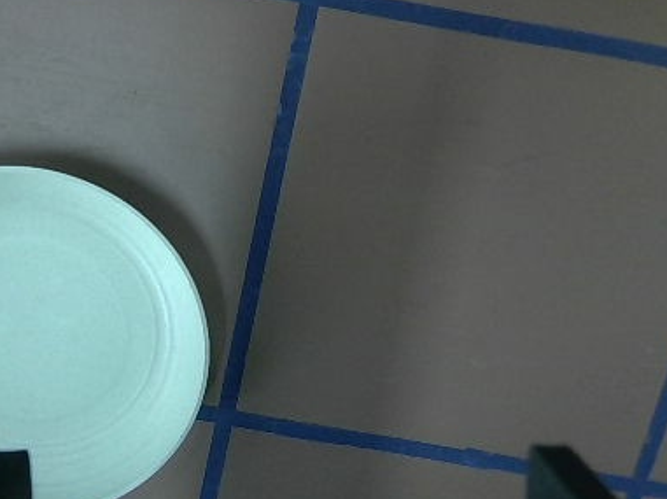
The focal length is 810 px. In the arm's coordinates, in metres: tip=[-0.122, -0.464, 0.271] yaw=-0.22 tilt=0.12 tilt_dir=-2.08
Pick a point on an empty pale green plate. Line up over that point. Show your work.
Empty pale green plate: pixel (18, 340)
Spot straight below the gripper: (251, 171)
Offset right in the picture ≈ -0.129 m
Offset up in the picture ≈ -0.095 m
Picture right, in the arm's axes = (cos(yaw), sin(yaw)) = (cos(-0.22), sin(-0.22)) = (0.976, -0.218)
Picture up, in the arm's axes = (-sin(yaw), cos(yaw)) = (0.218, 0.976)
Move = offset right · picture right + offset up · picture up = -0.129 · (0.976, -0.218) + (-0.095) · (0.218, 0.976) = (-0.147, -0.065) m
Goal = tip + move = (-0.122, -0.464) + (-0.147, -0.065) = (-0.269, -0.529) m
Distance to move = √((-0.147)² + (-0.065)²) = 0.161 m
Lined up before the move (within 0.02 m)? 0.161 ≥ 0.02, so no
